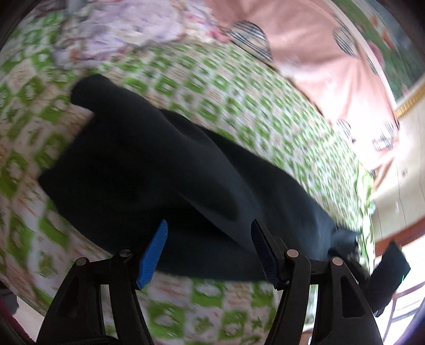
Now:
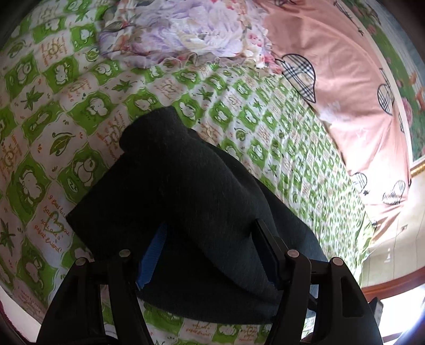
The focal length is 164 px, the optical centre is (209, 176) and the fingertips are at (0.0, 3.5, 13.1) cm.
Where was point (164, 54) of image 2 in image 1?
[108, 53]
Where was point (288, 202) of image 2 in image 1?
[255, 150]
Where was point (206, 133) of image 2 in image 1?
[151, 102]
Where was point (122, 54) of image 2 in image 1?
[74, 63]
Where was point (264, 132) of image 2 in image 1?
[214, 92]
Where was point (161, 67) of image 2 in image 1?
[107, 64]
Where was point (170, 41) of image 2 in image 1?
[113, 42]
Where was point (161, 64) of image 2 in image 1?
[108, 62]
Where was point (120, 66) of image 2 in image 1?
[74, 73]
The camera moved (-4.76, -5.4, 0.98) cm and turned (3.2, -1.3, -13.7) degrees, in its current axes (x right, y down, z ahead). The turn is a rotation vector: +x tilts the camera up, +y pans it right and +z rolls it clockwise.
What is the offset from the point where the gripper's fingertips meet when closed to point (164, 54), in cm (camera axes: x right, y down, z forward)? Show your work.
Match in image 1: (108, 53)
Lens distortion: too large to triangulate
Depth ≈ 18.4 cm
Right of the camera ≈ -6.7 cm
Down from the camera ≈ -18.1 cm
From the fingertips = (right, down, depth) - fingertips = (-6.7, -18.1, 18.4) - (0.0, 3.5, 13.1) = (-6.7, -21.6, 5.3) cm
Between the fingers? no
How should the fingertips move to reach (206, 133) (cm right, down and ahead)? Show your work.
Match in image 1: (151, 102)
Lens distortion: too large to triangulate
Depth ≈ 20.1 cm
Right of the camera ≈ -0.4 cm
Down from the camera ≈ -5.5 cm
From the fingertips = (right, down, depth) - fingertips = (-0.4, -5.5, 20.1) - (0.0, 3.5, 13.1) = (-0.4, -9.0, 7.0) cm
Between the fingers? no
